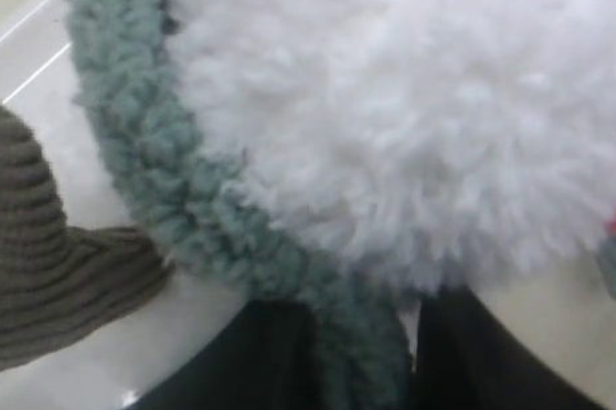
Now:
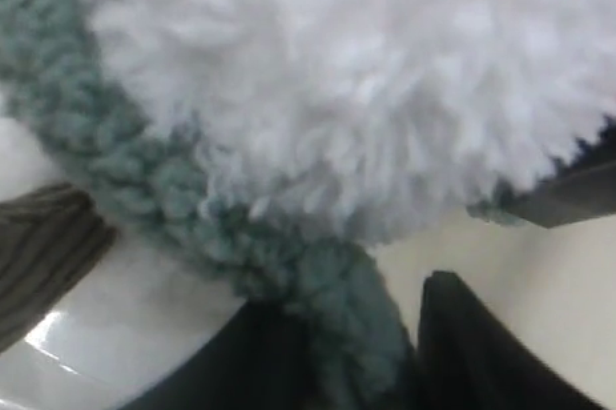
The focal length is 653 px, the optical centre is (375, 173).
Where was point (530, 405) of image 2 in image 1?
on the gripper
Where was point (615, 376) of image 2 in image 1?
out of view
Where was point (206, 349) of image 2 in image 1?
on the gripper
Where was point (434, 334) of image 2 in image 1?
on the gripper
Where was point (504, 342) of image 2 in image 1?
on the gripper
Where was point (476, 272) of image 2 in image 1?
out of view
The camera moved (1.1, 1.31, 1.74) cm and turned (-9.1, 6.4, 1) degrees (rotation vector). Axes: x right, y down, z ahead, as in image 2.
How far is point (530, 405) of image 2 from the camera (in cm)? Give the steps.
Same point in image 1: it moves with the camera, so can't triangulate
Depth: about 7.3 cm
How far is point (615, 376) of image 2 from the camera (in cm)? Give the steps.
Same point in image 1: out of view, so can't triangulate
Depth: about 26.7 cm
